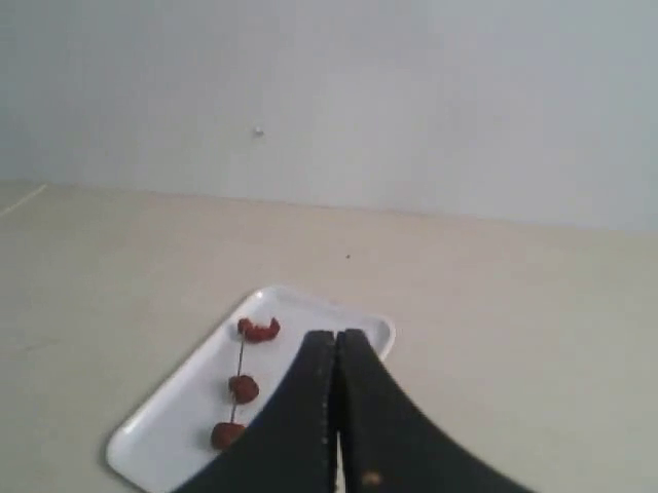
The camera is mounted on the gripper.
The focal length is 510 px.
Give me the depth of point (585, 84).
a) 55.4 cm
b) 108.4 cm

a) 55.4 cm

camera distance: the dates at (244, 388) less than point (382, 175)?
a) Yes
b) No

a) Yes

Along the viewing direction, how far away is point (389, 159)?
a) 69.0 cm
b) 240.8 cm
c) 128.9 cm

a) 69.0 cm

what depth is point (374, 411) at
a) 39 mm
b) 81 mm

b) 81 mm

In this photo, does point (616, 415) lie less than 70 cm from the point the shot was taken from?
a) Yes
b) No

a) Yes

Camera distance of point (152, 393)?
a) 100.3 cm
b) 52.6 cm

b) 52.6 cm

